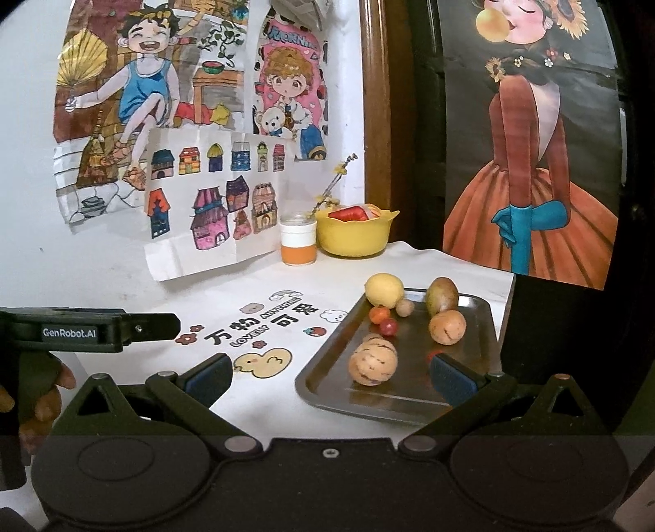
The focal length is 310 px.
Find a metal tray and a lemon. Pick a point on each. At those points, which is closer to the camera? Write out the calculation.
Metal tray: at (408, 397), depth ≈ 27.7 cm
Lemon: at (383, 289), depth ≈ 45.0 cm
Compare the depths: 27.7 < 45.0
Answer: metal tray
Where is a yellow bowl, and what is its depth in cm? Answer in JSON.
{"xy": [344, 239], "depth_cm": 67.6}
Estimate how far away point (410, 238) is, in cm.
98.3
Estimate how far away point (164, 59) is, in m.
0.354
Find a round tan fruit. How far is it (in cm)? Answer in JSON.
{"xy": [446, 327], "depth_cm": 34.4}
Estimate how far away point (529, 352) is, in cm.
90.6
